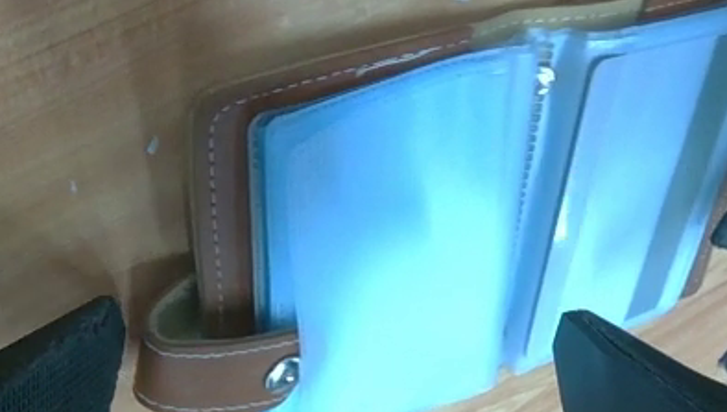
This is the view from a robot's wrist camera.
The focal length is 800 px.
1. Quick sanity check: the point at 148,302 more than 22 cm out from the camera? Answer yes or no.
no
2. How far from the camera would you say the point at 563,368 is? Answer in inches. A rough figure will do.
approx. 6 in
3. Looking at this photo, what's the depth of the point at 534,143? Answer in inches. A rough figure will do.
approx. 7 in
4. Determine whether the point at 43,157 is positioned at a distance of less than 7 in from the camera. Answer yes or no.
yes
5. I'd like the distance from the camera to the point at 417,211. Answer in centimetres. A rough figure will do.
approx. 16 cm
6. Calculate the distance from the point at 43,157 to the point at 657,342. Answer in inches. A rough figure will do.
approx. 8 in
